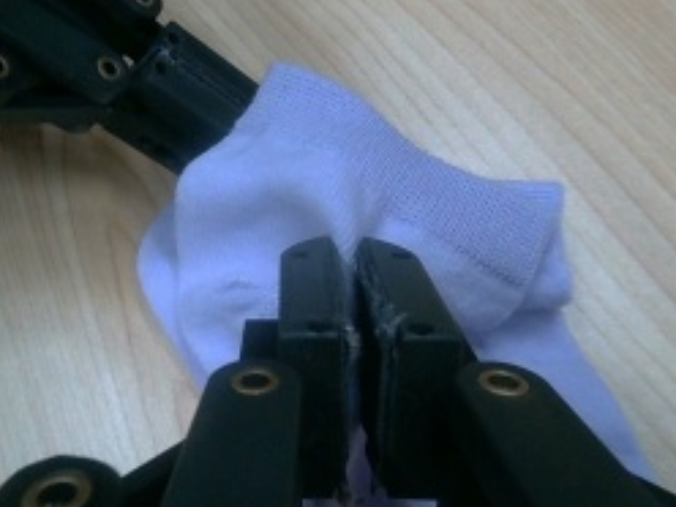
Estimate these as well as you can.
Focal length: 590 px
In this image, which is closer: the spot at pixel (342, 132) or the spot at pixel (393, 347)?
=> The spot at pixel (393, 347)
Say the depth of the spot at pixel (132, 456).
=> 12.9 cm
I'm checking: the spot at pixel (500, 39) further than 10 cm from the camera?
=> Yes
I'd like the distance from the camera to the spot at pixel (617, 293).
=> 14.2 cm
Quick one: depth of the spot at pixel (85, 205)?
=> 15.9 cm
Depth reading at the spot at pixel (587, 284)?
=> 14.3 cm
